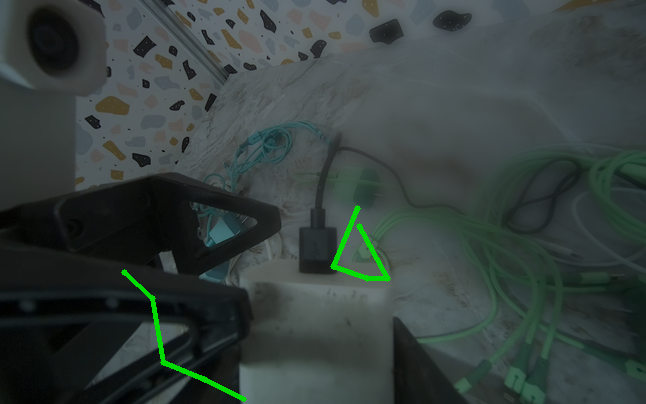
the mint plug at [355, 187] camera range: 26.3 cm
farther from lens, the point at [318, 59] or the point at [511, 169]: the point at [318, 59]
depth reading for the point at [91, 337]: 9.0 cm
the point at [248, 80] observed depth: 59.7 cm
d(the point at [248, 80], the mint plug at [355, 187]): 49.2 cm
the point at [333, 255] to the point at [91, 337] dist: 10.2 cm
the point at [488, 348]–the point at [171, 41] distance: 85.0 cm
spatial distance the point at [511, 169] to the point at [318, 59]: 39.8 cm
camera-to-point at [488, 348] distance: 17.6 cm
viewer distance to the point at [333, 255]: 8.4 cm
